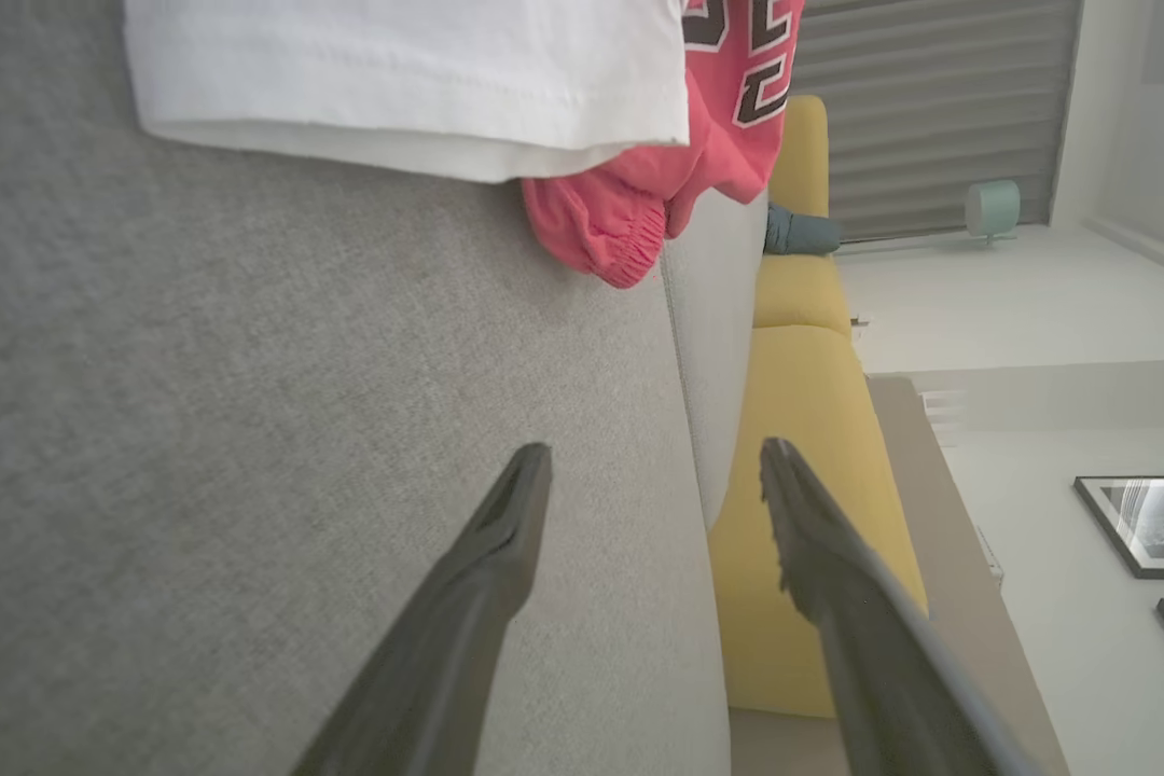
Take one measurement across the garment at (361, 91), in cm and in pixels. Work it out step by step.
Actual span ≈ 12.1 cm
Edge pixels: (135, 91), (684, 91)
Span in pixels = 684 - 135 = 549 px
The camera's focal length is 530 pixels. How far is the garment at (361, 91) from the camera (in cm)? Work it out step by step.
Distance from the camera = focal length × actual span / span in pixels = 530 × 12.1 / 549 = 11.7 cm
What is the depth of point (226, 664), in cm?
10.1
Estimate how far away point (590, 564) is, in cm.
24.1
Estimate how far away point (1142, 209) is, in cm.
281.0
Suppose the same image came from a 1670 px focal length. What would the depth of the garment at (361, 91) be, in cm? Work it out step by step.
Distance from the camera = focal length × actual span / span in pixels = 1670 × 12.1 / 549 = 36.8 cm
